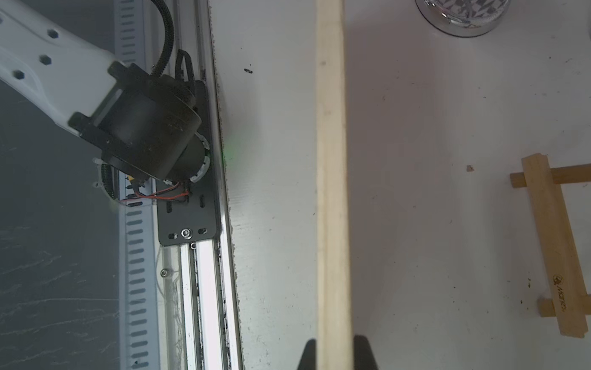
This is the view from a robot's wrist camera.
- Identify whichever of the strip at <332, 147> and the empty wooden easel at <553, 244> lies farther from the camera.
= empty wooden easel
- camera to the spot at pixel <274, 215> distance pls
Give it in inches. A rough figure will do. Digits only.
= 14
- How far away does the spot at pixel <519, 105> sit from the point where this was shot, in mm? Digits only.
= 403
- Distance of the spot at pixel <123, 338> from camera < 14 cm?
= no
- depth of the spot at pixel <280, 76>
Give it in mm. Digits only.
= 407
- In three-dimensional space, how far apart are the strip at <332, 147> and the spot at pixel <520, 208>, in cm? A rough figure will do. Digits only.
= 42
